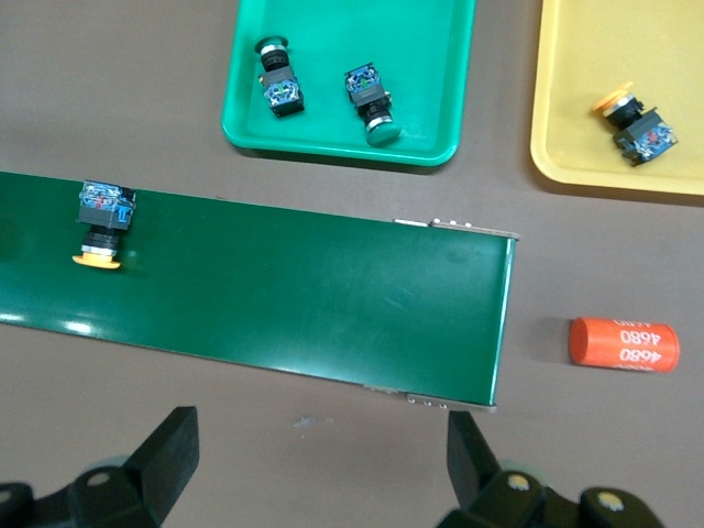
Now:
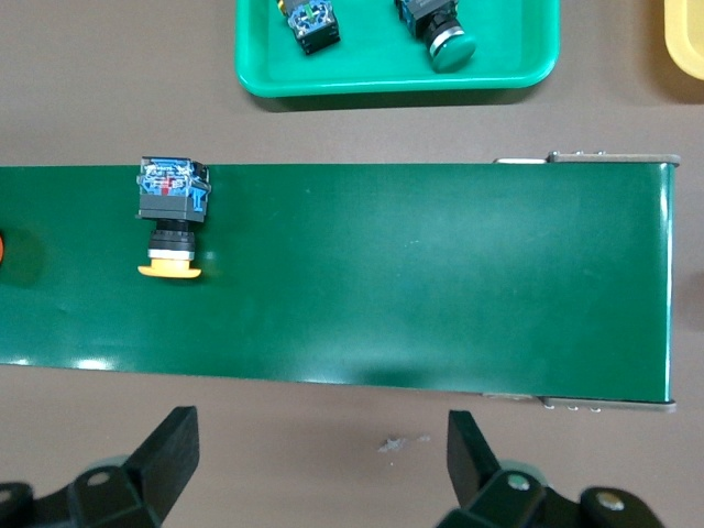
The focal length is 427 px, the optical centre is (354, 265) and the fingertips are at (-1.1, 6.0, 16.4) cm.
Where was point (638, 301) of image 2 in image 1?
[479, 333]
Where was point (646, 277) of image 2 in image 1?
[486, 317]
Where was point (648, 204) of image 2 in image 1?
[494, 265]
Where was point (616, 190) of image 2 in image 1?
[473, 252]
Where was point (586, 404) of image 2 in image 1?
[437, 401]
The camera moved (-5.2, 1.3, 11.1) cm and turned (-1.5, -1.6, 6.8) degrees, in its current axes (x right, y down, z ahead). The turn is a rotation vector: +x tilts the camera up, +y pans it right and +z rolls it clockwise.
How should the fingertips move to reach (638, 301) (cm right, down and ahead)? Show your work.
Same point in image 1: (479, 333)
Lens distortion: small
With the camera's turn undone = (479, 333) rotated by (1.5, 1.6, -6.8) degrees = (498, 306)
Shift in x = 498 - 638 = -140 px
Pixels from centre = 498 - 354 = 144 px
Depth = (focal length * move right - pixels from centre * move ahead) / shift = (427 * (-5.2) - 144 * 11.1) / (-140) = (-2220.4 - 1598.4) / (-140) = -3818.8 / (-140) = 27.3 cm
Right of the camera ~ 18.4 cm
Down from the camera ~ 2.3 cm
From the fingertips = (right, down, depth) - fingertips = (18.4, 2.3, 27.3) - (-1.1, 6.0, 16.4) = (19.5, -3.7, 10.9) cm
Between the fingers? no
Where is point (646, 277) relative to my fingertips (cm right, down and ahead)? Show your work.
Same point in image 1: (486, 317)
Lens distortion: small
With the camera's turn undone = (486, 317) rotated by (1.5, 1.6, -6.8) degrees = (503, 289)
Shift in x = 503 - 646 = -143 px
Pixels from centre = 503 - 354 = 149 px
Depth = (focal length * move right - pixels from centre * move ahead) / shift = (427 * (-5.2) - 149 * 11.1) / (-143) = (-2220.4 - 1653.9) / (-143) = -3874.3 / (-143) = 27.1 cm
Right of the camera ~ 18.7 cm
Down from the camera ~ 0.8 cm
From the fingertips = (right, down, depth) - fingertips = (18.7, 0.8, 27.1) - (-1.1, 6.0, 16.4) = (19.8, -5.2, 10.7) cm
Between the fingers? no
